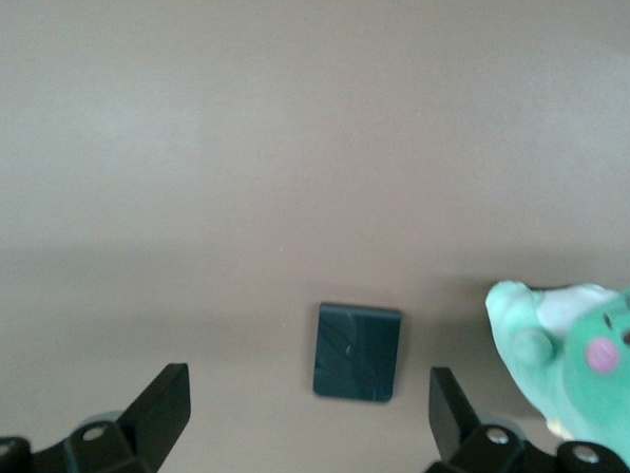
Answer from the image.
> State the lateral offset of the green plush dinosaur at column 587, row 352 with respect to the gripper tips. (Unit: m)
0.147 m right, approximately.
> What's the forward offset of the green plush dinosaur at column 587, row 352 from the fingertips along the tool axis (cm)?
About 5.6 cm along the axis.
